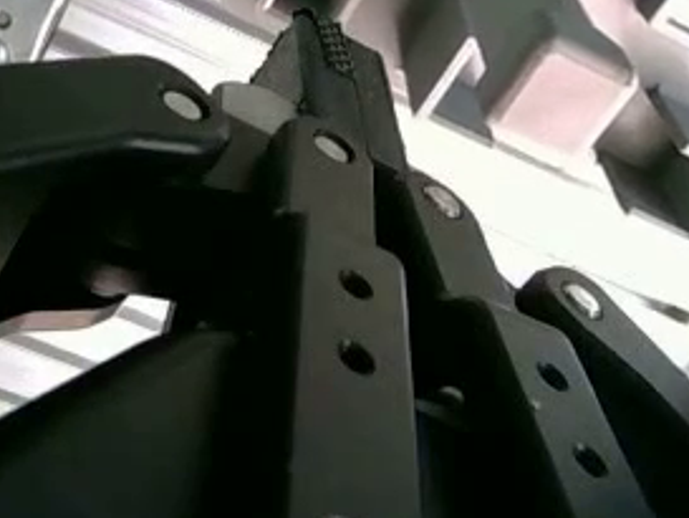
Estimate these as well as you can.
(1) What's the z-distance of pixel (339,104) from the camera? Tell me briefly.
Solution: Estimated at 0.143 metres.
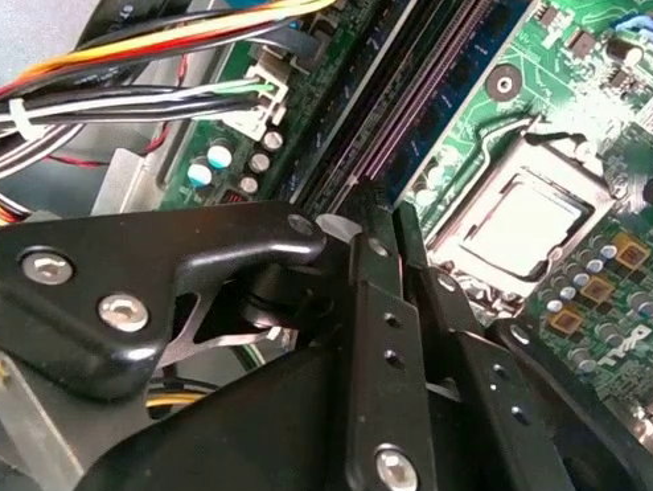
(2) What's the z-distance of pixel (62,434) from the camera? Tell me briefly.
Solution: Estimated at 0.066 metres.
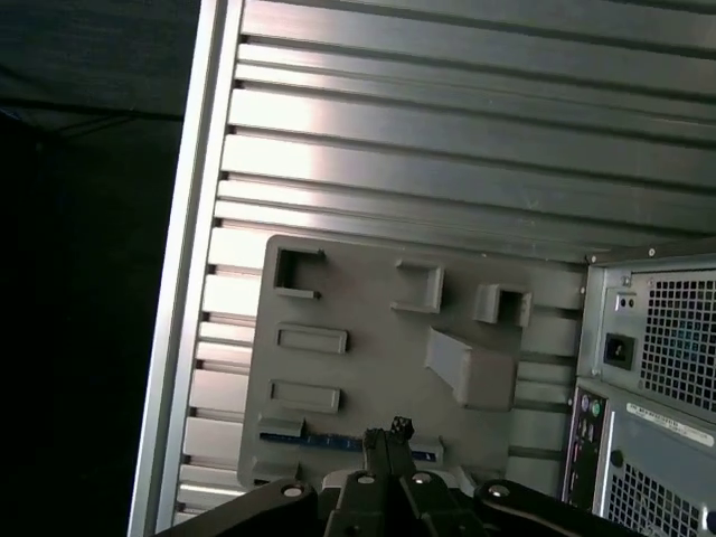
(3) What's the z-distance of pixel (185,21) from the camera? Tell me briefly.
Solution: Estimated at 1.195 metres.
